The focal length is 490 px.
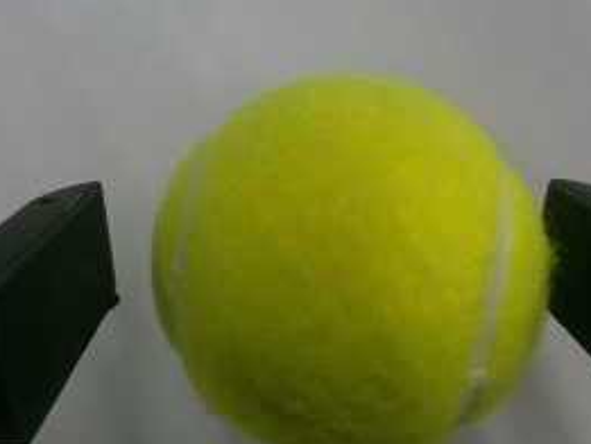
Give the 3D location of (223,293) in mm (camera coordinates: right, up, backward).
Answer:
(-11, -11, -76)

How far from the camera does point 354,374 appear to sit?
0.067m

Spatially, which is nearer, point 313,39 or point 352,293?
point 352,293

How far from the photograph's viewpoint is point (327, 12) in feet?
0.442

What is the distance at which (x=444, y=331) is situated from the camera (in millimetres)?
68

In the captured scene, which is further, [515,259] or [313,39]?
[313,39]

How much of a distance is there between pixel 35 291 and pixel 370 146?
0.176 feet

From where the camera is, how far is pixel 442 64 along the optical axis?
5.20 inches

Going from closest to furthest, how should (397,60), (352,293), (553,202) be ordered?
(352,293) < (553,202) < (397,60)

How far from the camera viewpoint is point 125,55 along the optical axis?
13.5 centimetres

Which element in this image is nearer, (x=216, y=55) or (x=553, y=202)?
(x=553, y=202)

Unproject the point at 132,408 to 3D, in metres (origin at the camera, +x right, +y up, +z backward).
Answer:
(-0.041, -0.047, -0.123)

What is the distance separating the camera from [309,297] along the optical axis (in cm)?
6.7

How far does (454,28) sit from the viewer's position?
13.3 cm

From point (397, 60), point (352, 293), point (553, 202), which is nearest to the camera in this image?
point (352, 293)

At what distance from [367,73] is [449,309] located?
0.271ft

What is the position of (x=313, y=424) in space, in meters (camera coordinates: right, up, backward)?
(0.003, -0.028, -0.069)

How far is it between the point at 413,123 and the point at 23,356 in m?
0.066

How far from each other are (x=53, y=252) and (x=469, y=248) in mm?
63

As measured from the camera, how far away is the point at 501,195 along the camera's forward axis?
0.076 m

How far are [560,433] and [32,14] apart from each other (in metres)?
0.178

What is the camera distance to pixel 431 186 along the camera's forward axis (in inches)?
2.81

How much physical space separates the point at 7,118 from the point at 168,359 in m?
0.079
